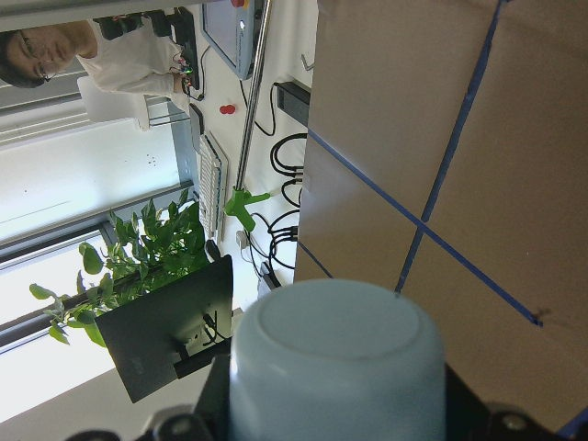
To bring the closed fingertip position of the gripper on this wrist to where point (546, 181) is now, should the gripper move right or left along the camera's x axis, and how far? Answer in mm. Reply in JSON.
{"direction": "right", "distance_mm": 203}

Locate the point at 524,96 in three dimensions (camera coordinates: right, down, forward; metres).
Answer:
(0.191, -0.103, 0.357)

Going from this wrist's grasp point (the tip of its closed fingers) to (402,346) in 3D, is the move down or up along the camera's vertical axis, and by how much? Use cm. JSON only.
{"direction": "up", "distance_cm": 2.7}

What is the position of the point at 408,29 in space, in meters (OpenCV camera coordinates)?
(0.113, -0.192, 0.430)

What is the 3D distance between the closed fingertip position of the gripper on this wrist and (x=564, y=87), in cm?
30.3

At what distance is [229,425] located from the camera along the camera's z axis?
122 mm

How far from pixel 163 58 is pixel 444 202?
125.0cm

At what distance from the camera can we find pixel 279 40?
2.468 feet

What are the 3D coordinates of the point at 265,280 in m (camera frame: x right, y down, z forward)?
(-0.083, 0.167, 1.185)

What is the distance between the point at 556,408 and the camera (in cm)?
44.2

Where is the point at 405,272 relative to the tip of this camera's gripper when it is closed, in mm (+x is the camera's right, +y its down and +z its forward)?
(135, 12, 413)

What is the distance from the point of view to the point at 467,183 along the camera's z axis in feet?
1.432

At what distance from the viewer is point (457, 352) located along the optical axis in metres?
0.542

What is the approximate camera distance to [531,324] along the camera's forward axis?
0.432 metres

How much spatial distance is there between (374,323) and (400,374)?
0.71 inches

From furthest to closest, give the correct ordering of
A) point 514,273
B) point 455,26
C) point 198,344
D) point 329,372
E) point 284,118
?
point 198,344 → point 284,118 → point 514,273 → point 455,26 → point 329,372

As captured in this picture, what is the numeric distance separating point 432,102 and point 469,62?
0.059 meters

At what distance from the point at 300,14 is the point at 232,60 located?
0.247 metres

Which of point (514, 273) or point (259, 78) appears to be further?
point (259, 78)

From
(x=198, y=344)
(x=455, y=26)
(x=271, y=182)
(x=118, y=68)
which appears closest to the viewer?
(x=455, y=26)

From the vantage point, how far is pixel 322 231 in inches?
28.55

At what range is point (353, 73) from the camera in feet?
1.703

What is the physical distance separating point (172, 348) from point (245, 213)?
15.78 inches

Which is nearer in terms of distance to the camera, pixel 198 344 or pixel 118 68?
pixel 198 344

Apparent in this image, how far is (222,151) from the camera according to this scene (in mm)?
1176

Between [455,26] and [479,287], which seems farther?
[479,287]

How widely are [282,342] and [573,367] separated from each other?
16.52 inches
